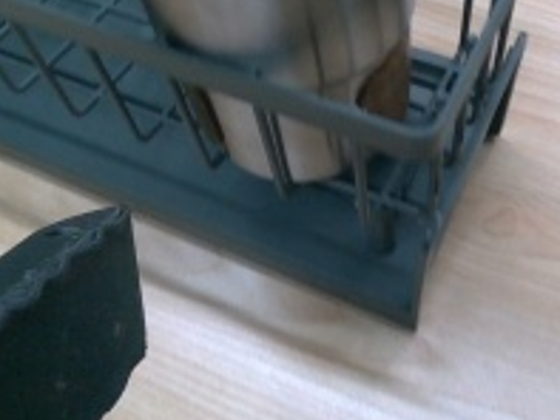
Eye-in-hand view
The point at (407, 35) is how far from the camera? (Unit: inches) 6 in
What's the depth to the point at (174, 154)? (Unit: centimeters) 24 cm
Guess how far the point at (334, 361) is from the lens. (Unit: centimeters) 21 cm
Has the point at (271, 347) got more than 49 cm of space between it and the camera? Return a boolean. False
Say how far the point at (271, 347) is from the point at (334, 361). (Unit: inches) 1 in
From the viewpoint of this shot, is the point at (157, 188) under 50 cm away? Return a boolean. True
